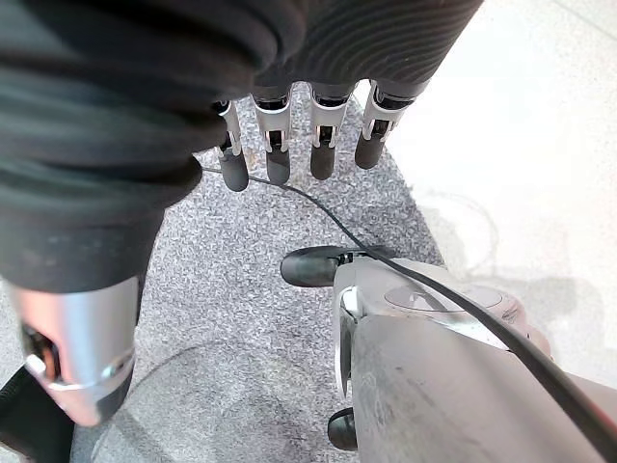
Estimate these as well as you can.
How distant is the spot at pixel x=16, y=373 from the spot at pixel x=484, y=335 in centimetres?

84.1 cm.

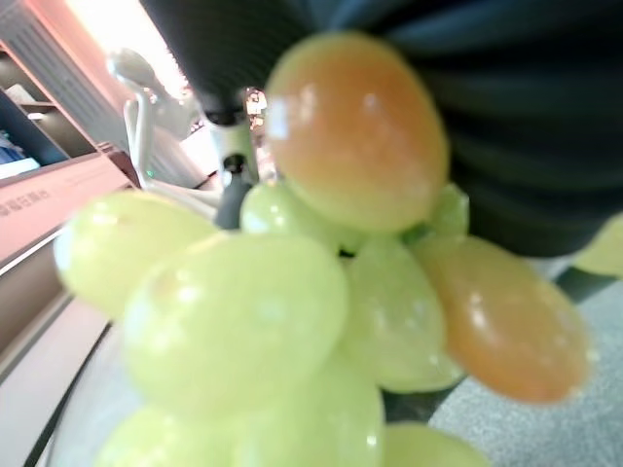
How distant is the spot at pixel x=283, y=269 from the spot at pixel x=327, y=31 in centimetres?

5.5 cm.

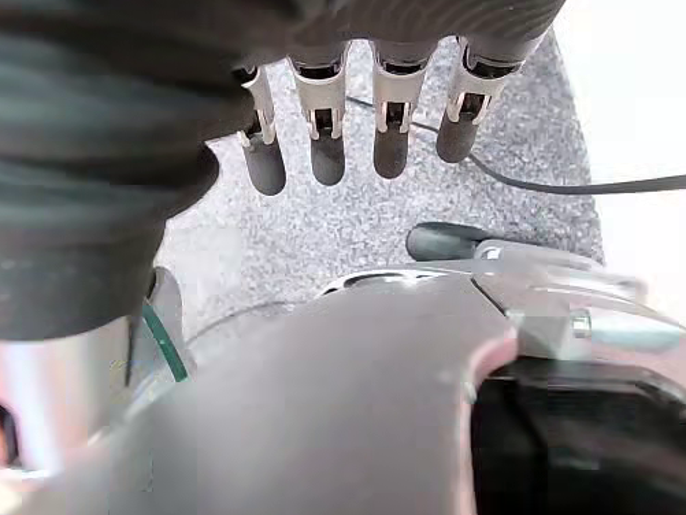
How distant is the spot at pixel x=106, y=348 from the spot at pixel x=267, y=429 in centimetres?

2.6 cm.

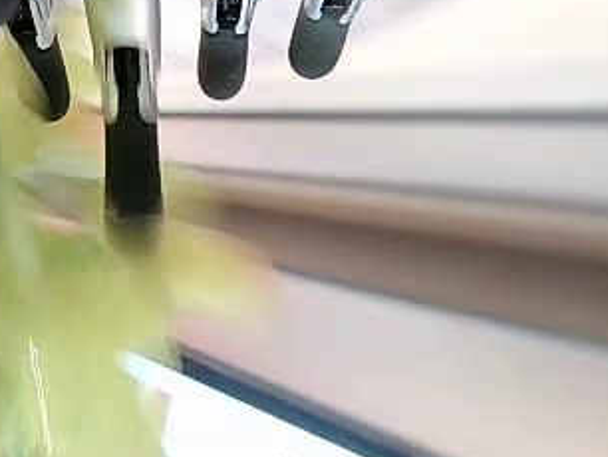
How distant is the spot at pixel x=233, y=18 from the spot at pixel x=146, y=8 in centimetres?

2.6 cm.

